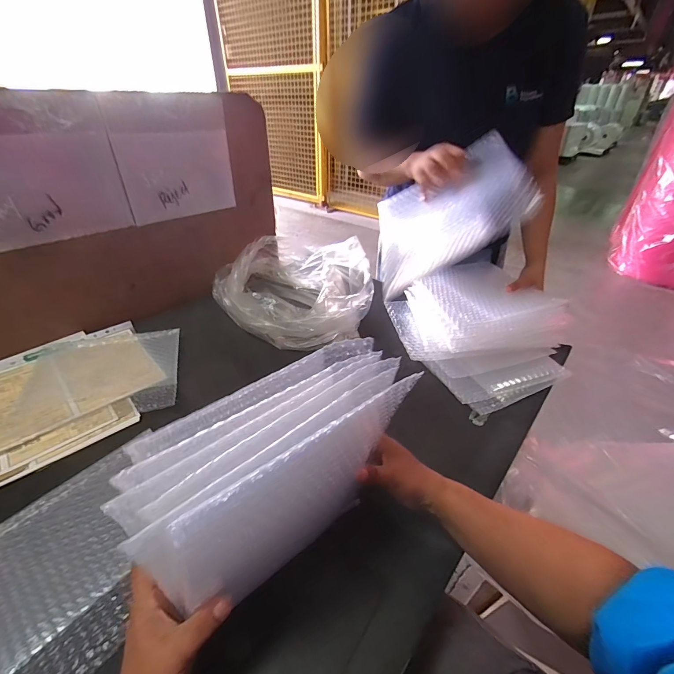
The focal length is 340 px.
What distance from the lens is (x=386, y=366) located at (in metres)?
0.316

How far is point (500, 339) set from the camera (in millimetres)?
668

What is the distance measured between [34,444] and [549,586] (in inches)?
27.67

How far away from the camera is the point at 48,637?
1.131 feet

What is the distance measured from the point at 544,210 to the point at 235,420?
0.802 m

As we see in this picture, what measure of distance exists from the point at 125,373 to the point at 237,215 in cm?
48.7

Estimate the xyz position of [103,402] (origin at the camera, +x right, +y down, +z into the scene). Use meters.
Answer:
(-0.409, 0.115, 0.596)

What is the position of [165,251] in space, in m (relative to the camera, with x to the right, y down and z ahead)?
(-0.415, -0.207, 0.823)

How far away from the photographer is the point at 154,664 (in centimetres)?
25.1

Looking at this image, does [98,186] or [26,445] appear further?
[98,186]

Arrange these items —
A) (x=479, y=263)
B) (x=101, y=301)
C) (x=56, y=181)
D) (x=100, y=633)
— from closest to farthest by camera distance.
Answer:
1. (x=100, y=633)
2. (x=56, y=181)
3. (x=101, y=301)
4. (x=479, y=263)

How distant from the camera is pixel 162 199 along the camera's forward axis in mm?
745

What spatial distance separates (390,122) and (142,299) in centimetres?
72.0

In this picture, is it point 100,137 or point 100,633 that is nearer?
point 100,633

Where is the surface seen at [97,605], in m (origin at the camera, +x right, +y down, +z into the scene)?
(-0.259, 0.291, 0.368)

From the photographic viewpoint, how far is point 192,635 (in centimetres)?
26.2

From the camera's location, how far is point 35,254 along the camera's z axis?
636 millimetres

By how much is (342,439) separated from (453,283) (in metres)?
0.604

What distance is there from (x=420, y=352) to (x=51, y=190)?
74.4cm

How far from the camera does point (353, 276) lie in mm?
763

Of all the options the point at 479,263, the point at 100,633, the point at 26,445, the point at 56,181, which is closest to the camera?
the point at 100,633

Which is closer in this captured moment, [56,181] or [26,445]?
[26,445]

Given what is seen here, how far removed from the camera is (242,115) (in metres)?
0.797
